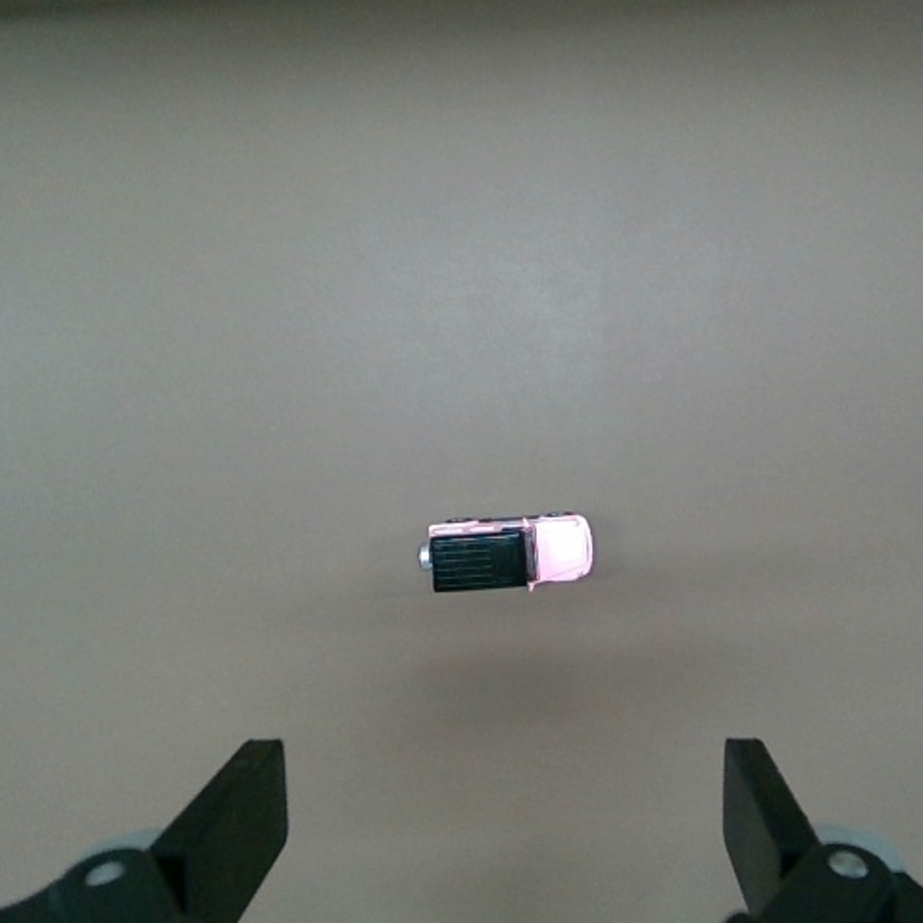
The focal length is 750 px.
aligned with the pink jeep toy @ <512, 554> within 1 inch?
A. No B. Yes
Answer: A
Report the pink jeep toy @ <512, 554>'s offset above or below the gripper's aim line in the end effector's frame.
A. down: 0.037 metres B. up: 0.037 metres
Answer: A
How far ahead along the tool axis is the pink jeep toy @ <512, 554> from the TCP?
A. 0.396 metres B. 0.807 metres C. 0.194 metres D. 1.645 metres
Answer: A
